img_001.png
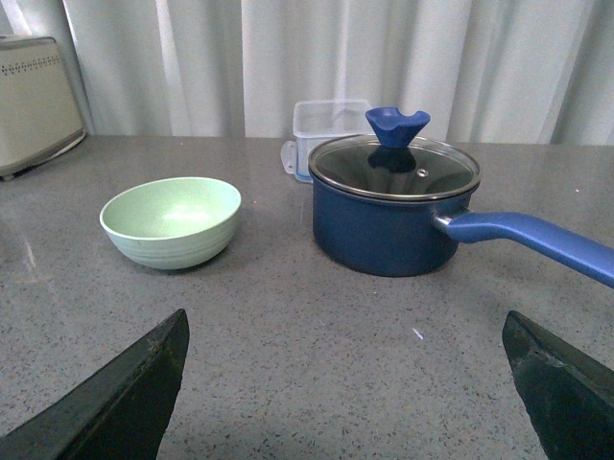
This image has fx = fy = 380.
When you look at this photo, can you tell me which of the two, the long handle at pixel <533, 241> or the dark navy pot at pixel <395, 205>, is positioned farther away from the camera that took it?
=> I think the dark navy pot.
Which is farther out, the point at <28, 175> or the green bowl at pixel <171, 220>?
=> The point at <28, 175>, I'd say.
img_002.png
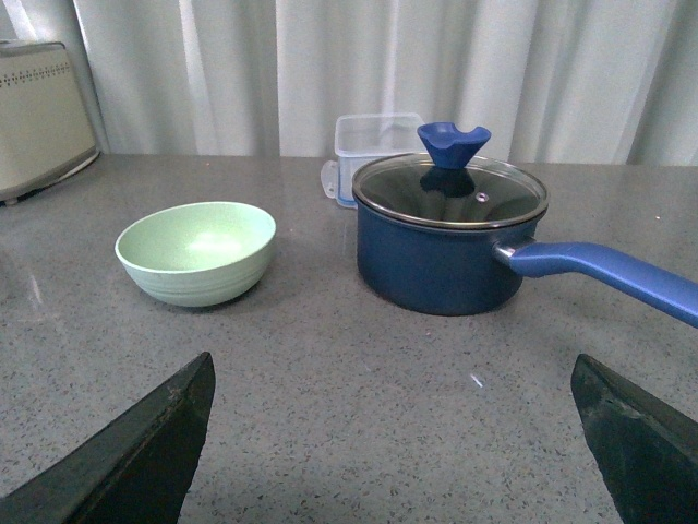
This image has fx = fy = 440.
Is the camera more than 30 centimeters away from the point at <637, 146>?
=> Yes
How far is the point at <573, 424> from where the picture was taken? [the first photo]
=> About 7.7 centimeters.
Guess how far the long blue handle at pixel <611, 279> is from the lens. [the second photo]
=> Its depth is about 25.7 centimeters.
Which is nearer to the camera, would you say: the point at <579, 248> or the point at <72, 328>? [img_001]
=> The nearer one is the point at <579, 248>.
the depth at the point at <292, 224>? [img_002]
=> Looks like 52.7 centimeters.
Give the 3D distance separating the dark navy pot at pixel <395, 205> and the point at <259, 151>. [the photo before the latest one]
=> Estimated: 41.2 centimeters.
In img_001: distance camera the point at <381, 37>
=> Maybe 65.4 centimeters.
